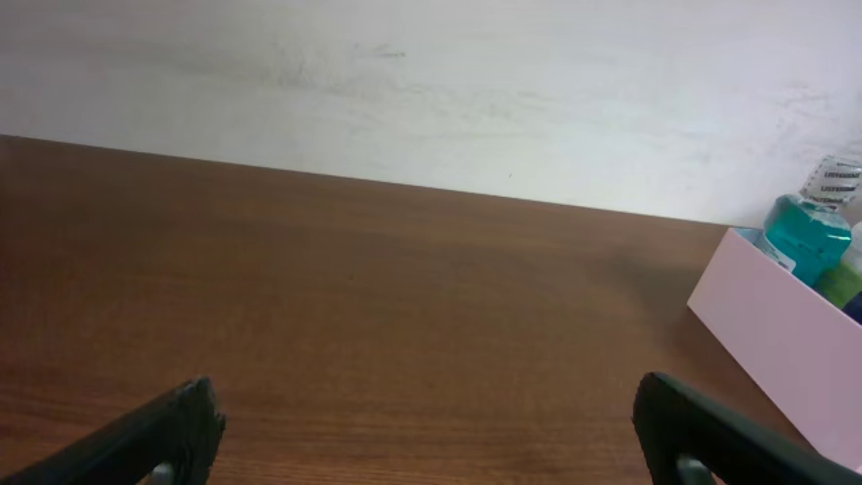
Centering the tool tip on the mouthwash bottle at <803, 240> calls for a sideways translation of 299 millimeters right.
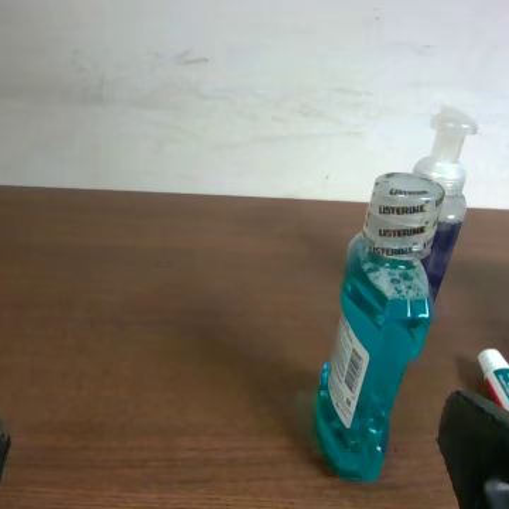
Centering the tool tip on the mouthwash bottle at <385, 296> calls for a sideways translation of 71 millimeters right.
